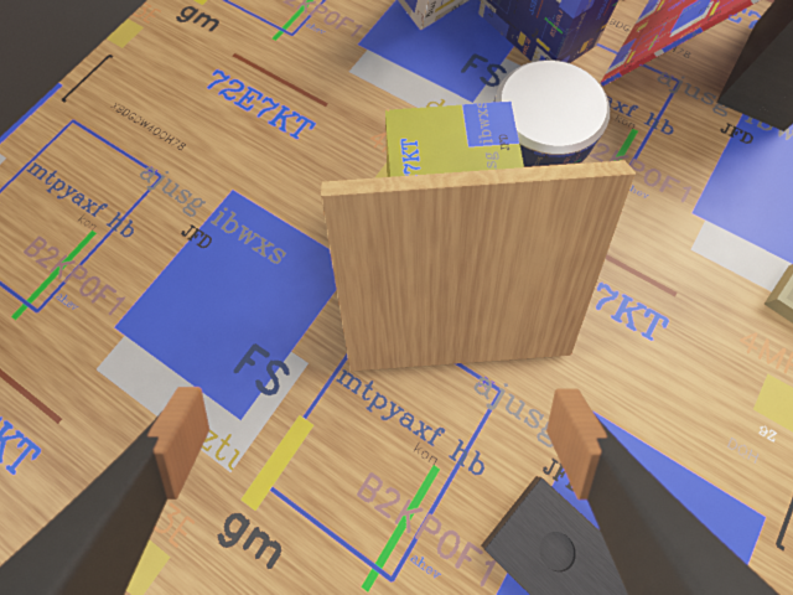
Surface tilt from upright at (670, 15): 29 deg
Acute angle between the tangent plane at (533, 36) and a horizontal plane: 90 deg
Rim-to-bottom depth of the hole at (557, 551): 3 mm
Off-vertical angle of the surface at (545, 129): 90 deg
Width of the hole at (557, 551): 21 mm
